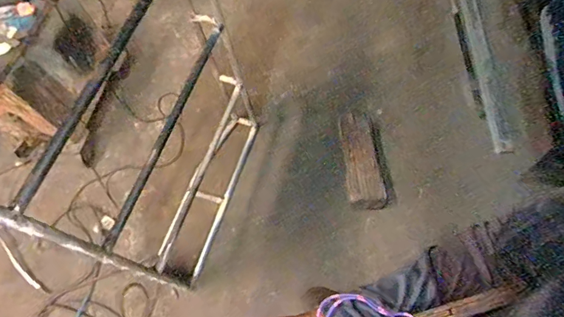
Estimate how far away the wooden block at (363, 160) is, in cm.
161.1
